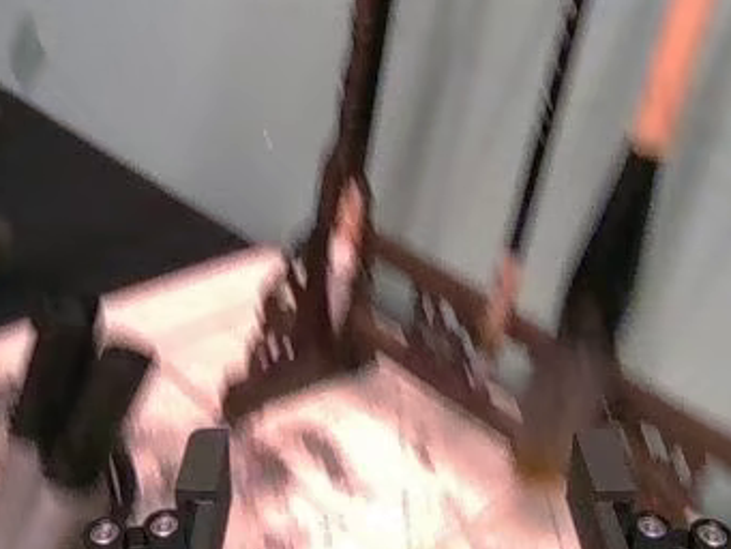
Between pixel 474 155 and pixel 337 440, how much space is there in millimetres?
223

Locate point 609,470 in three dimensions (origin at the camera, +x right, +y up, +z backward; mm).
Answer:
(45, -36, -160)

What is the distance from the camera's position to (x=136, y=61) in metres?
0.839

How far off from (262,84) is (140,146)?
22.8cm

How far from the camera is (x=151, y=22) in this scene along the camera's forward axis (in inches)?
31.54

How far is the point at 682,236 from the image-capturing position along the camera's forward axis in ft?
1.651

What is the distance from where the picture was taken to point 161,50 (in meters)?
0.804

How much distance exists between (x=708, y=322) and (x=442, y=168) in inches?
8.55

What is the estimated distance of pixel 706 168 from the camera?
1.577 ft

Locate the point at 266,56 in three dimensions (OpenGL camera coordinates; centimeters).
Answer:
(-8.4, 18.6, -70.4)

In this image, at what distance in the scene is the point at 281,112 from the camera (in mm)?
714

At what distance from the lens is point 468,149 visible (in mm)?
604

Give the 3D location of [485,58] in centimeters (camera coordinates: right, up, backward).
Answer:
(8.2, 14.8, -56.7)

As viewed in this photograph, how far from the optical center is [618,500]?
6.12 inches

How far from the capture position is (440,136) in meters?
0.618
